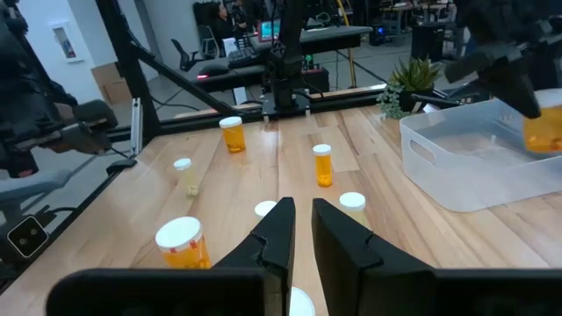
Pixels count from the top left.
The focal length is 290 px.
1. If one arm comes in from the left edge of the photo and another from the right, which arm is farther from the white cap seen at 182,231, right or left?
right
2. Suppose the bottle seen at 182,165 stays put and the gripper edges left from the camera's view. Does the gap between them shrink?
yes
